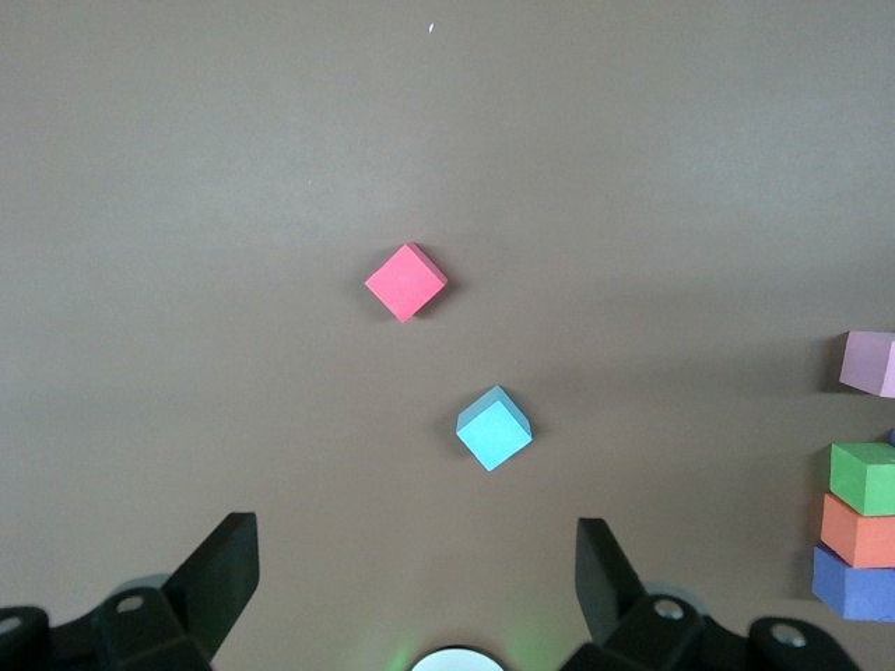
To line up with the pink block at <409, 280>, the gripper must shift left.
Ignoring sideways offset, the pink block at <409, 280> is ahead of the fingertips along the gripper's axis by four hundred eleven millimetres.
